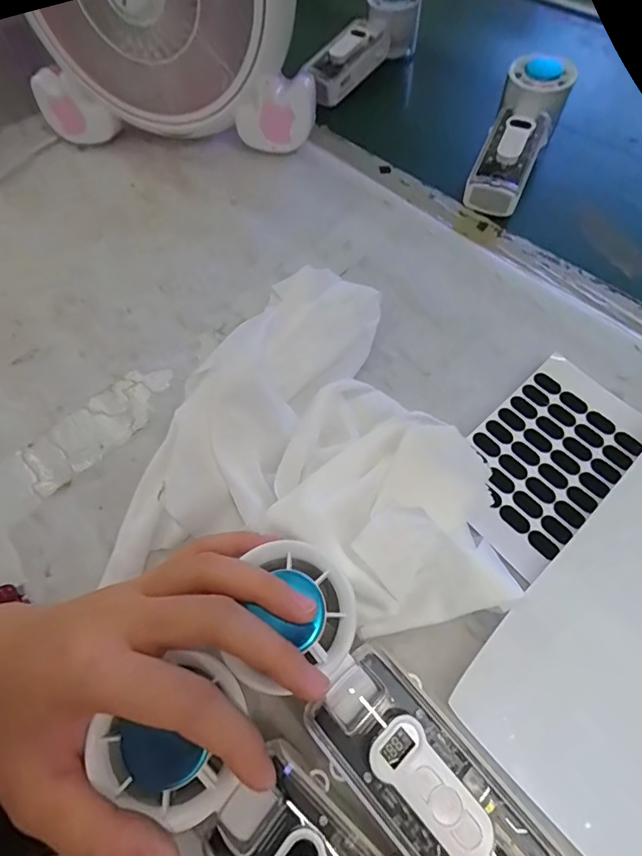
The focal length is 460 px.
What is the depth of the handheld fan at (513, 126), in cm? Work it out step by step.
Endpoints: (551, 55), (481, 214)
Actual size ≈ 15.5 cm
Apparent size = √((551 - 481)² + (214 - 55)²) = 174 px
Depth = focal length · actual size / apparent size = 460 · 15.5 / 174 = 41.0 cm
